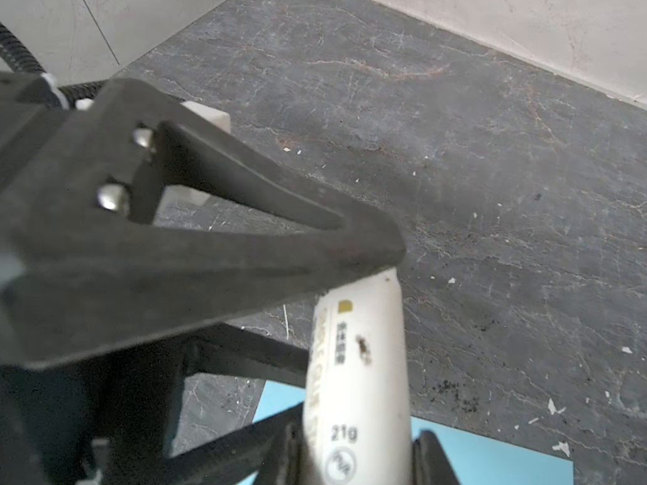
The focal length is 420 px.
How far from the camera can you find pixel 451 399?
31.1 centimetres

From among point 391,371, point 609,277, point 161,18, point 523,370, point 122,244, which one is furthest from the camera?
point 161,18

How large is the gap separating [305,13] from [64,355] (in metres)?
0.602

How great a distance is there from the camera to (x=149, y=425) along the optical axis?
5.04 inches

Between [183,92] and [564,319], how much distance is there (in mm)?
467

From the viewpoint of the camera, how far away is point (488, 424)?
0.299 meters

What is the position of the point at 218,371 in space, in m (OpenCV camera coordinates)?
(-0.035, 0.041, 0.153)

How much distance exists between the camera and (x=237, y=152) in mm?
111

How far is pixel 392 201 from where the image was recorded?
0.402 meters

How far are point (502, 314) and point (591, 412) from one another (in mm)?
85

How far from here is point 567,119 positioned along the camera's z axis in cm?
42.8

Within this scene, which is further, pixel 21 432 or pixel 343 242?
pixel 343 242

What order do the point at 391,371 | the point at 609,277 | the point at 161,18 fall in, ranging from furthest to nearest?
the point at 161,18
the point at 609,277
the point at 391,371

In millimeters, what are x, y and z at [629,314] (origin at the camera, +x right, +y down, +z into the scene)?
(246, 54, 322)

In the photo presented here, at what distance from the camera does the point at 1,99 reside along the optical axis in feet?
0.320

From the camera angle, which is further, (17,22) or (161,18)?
(161,18)

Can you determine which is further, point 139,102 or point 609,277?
point 609,277

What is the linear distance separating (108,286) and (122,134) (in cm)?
4.2

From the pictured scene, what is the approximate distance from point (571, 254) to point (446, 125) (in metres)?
0.179

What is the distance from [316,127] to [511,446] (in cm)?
33.4

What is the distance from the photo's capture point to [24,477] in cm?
8.8

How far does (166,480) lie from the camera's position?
11.9cm

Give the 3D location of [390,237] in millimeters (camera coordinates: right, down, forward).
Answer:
(18, -1, 109)
